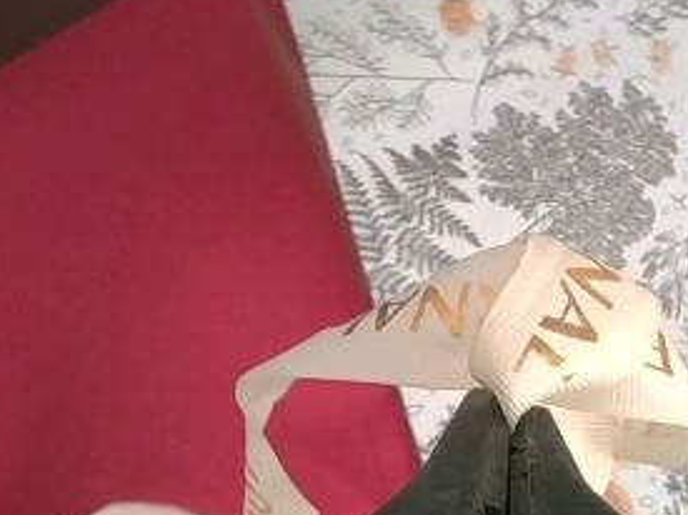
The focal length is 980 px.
What is the distance between the camera and the surface at (x=361, y=256)? Use cm. No need to be exact. Just the number. -> 41
Say the depth of the surface at (x=16, y=88). Use cm. No need to be exact. Just the number. -> 32
depth check: the surface at (x=133, y=201) vs the surface at (x=376, y=333), which is farther -> surface at (x=133, y=201)
Going by depth from the camera, is the surface at (x=318, y=213) the nearer one relative to the surface at (x=579, y=33)? -> yes
